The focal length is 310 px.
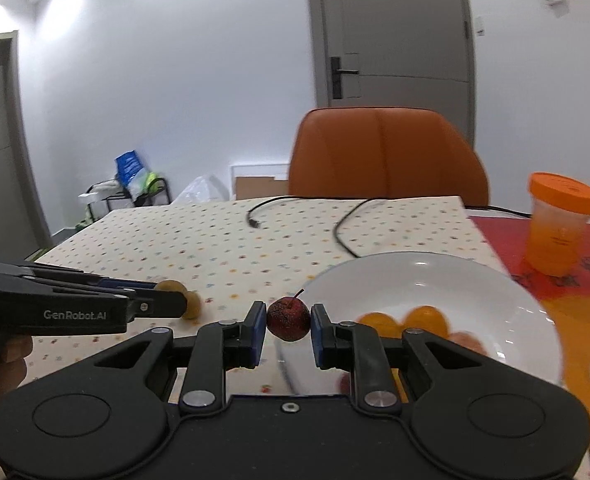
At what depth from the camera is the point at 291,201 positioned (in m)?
0.539

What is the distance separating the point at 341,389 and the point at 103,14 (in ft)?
8.173

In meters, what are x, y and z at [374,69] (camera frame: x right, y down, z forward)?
(0.419, -0.894, 1.416)

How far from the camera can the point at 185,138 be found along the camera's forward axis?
5.796ft

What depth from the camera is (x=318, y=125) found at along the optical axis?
2.006ft

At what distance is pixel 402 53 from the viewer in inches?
53.01

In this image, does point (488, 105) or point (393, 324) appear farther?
point (488, 105)

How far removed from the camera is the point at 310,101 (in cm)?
157.2

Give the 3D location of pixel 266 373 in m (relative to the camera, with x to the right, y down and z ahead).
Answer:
(-0.021, 0.099, 0.214)

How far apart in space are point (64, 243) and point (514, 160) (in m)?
1.522

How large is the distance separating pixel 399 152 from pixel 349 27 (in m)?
1.136

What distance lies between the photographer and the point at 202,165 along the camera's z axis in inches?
72.04

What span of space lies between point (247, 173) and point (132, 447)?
1810 mm

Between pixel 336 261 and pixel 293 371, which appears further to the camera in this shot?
pixel 336 261

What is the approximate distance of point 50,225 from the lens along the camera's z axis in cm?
222.0

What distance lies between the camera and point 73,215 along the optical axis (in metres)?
2.210

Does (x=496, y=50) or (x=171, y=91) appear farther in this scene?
(x=171, y=91)

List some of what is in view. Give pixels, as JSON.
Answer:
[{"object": "orange-lidded cup", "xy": [558, 226]}, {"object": "stem", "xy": [298, 293]}]
